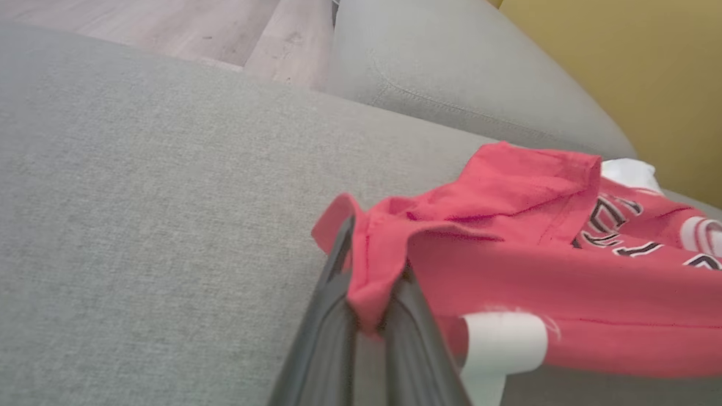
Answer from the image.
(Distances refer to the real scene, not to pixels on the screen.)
From the point at (704,141) to the point at (133,98) it is 846 mm.
When the point at (674,128) and the point at (166,286) are compared by distance to the camera, the closer is the point at (166,286).
The point at (133,98) has a depth from the camera of 257 mm.
